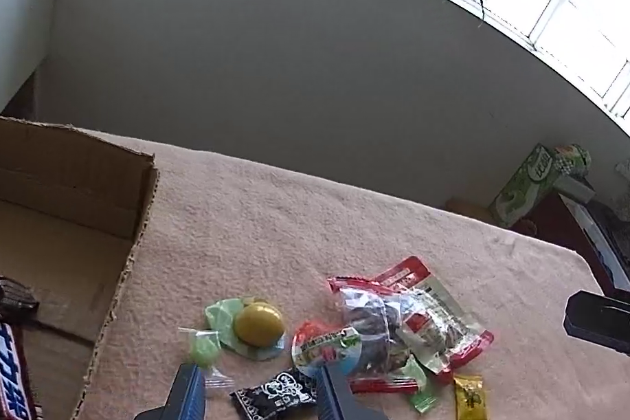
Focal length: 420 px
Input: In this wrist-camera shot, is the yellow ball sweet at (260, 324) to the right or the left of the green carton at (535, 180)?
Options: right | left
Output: left
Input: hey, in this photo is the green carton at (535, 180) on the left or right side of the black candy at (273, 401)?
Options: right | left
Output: right
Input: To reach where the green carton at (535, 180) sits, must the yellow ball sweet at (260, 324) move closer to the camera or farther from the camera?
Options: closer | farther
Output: farther
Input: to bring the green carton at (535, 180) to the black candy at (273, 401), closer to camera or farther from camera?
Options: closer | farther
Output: closer
